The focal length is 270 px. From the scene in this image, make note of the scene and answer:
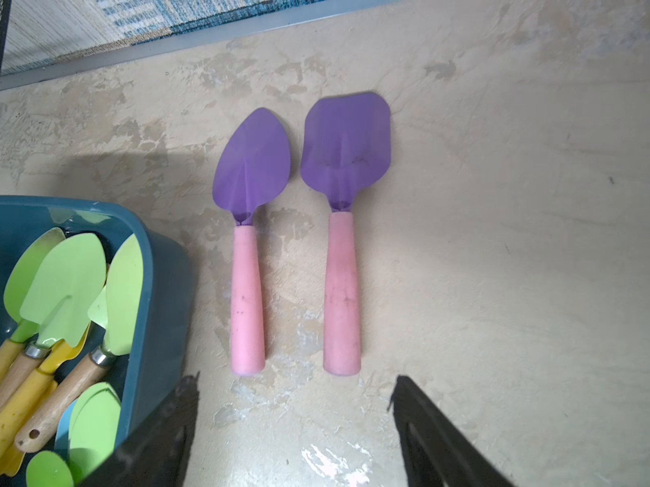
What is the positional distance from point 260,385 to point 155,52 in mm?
367

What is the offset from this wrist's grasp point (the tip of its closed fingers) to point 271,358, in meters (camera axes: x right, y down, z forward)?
(-0.033, 0.034, 0.115)

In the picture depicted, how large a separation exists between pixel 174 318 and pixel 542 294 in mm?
247

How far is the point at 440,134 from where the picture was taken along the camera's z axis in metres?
0.216

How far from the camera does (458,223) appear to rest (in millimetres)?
203

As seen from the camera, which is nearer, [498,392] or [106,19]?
[498,392]

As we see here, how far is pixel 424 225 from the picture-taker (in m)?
0.207

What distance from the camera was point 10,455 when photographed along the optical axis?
210mm

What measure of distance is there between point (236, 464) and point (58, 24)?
49.5 cm

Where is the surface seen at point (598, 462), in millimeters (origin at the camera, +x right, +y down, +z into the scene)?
(151, 114, 171)

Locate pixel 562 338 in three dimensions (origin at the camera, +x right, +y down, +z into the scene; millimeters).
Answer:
(143, 54, 183)

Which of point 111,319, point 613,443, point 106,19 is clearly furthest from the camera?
point 106,19

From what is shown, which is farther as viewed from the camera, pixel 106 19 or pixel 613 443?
pixel 106 19

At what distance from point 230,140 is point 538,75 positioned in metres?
0.240

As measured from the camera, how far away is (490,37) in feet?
0.728

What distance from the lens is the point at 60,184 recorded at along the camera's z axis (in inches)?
11.23

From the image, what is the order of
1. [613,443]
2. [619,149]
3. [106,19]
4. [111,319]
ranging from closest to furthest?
[613,443]
[619,149]
[111,319]
[106,19]

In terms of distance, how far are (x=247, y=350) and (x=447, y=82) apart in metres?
0.242

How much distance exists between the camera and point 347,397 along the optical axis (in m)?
0.197

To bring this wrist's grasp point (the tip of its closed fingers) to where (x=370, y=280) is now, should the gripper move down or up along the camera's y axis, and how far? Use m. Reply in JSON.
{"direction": "up", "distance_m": 0.025}

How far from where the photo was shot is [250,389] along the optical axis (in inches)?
8.23

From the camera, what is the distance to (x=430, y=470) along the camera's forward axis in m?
0.080

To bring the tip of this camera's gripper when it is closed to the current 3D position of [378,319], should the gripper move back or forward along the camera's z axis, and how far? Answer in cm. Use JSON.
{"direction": "forward", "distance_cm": 10.7}

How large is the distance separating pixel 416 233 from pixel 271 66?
0.197 m

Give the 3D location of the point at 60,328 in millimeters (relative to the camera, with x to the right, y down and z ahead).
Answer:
(-254, 77, 236)

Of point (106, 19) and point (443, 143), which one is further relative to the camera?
point (106, 19)

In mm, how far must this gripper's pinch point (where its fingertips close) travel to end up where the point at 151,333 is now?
118
